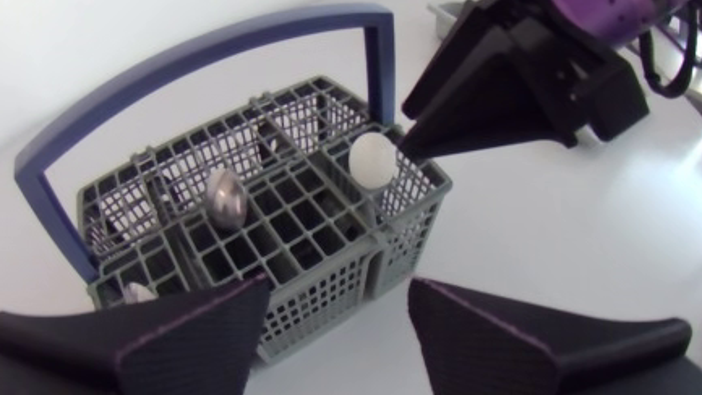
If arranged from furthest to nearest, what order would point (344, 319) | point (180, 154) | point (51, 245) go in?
point (51, 245) > point (344, 319) > point (180, 154)

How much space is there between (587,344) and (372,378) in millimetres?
245

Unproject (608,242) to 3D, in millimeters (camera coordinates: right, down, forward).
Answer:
(287, 50, 334)

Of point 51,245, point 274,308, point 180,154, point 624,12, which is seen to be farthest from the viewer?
point 51,245

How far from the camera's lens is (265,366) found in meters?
0.258

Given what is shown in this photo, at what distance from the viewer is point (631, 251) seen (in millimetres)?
326

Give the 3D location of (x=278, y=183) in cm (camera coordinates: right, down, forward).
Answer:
(-4.3, -0.8, 21.6)

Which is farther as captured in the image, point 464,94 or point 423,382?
point 423,382

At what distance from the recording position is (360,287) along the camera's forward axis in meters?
0.246

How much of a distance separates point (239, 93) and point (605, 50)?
1.495ft

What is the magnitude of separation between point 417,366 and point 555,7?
0.256 meters

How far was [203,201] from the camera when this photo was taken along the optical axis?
0.662 ft

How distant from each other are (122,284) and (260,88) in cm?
36.5

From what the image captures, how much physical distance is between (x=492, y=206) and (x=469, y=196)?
26 mm

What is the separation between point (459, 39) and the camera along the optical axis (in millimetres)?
176

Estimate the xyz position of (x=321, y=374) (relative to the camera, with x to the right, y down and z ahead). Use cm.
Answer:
(-2.1, 13.6, 25.7)

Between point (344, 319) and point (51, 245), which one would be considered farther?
point (51, 245)

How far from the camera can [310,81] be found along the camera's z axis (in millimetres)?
282

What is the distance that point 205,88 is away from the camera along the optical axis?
478mm

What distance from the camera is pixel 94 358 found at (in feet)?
0.116

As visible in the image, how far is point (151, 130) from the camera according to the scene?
16.66 inches

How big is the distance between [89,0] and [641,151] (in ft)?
2.877

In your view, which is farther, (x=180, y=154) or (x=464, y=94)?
(x=180, y=154)
